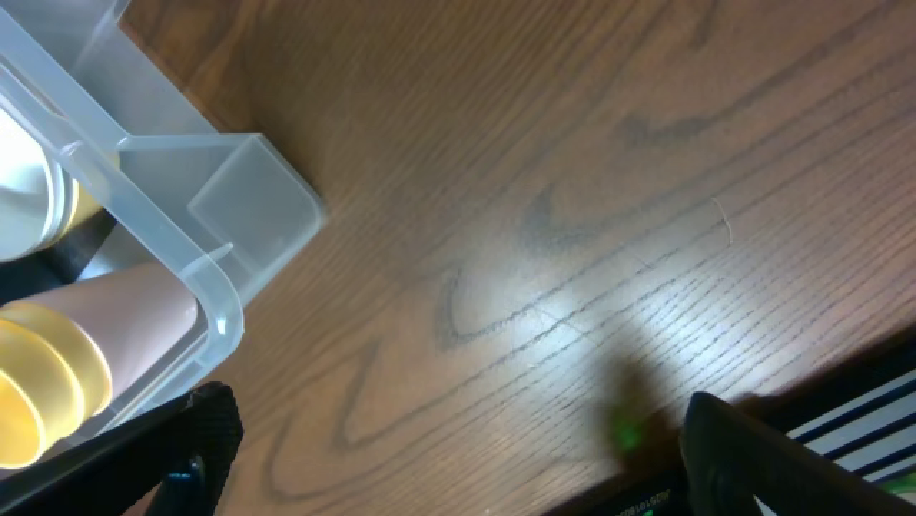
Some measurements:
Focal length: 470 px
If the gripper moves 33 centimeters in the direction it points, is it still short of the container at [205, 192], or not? no
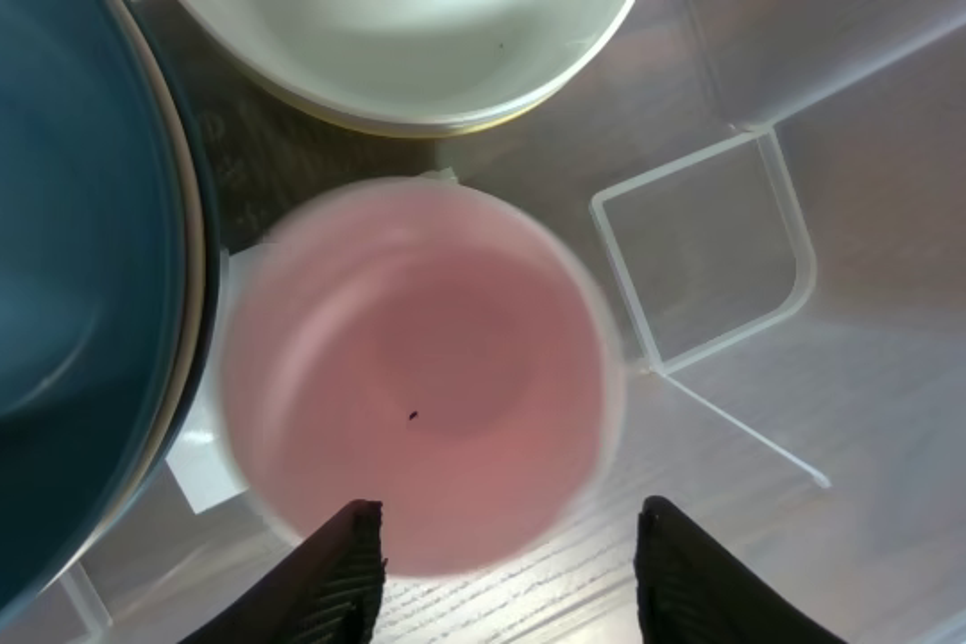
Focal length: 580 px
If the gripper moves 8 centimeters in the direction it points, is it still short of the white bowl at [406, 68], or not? yes
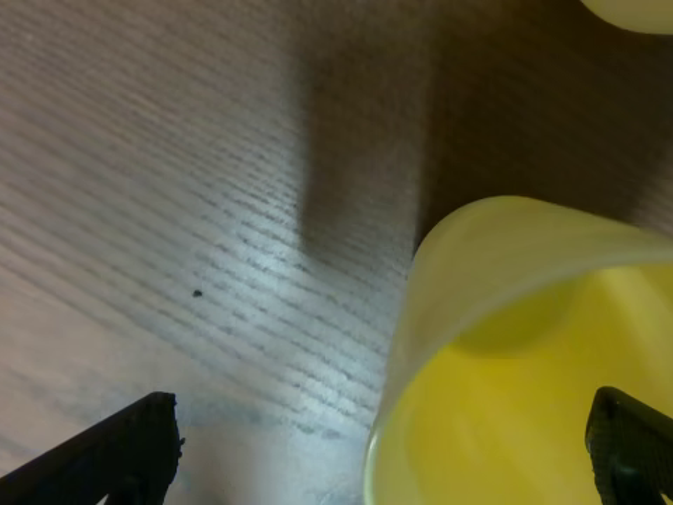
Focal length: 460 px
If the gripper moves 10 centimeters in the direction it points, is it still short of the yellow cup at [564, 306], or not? no
